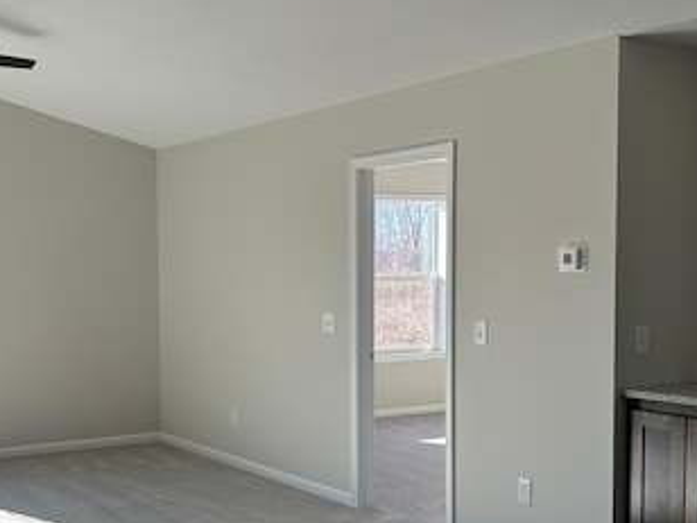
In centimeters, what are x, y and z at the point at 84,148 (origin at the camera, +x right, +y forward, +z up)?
(-212, 752, 92)

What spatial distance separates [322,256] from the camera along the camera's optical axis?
611 centimetres

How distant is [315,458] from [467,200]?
6.89 ft

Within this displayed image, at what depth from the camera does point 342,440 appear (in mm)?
5944

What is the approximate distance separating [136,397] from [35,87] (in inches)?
106

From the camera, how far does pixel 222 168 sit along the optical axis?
277 inches

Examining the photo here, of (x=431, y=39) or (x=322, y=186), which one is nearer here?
(x=431, y=39)

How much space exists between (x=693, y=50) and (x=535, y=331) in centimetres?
146

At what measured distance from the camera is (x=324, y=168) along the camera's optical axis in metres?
6.07

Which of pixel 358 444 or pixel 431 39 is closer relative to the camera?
pixel 431 39

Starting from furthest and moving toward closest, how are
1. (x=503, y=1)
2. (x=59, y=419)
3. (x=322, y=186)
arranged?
(x=59, y=419) → (x=322, y=186) → (x=503, y=1)

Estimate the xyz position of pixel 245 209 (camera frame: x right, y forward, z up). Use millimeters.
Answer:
(-742, 6814, 372)

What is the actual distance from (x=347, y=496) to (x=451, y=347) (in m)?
1.36

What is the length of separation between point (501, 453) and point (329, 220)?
190 centimetres

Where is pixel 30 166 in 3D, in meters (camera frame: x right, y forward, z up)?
(-2.48, 7.24, 0.75)

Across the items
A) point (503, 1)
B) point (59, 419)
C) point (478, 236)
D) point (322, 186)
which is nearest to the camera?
point (503, 1)

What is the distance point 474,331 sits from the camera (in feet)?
16.5

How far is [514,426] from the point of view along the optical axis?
482 centimetres

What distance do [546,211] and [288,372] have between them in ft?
7.86

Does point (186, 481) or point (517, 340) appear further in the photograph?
point (186, 481)

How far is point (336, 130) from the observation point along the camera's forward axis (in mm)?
5970

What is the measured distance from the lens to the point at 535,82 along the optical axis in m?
4.73

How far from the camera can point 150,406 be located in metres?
7.85
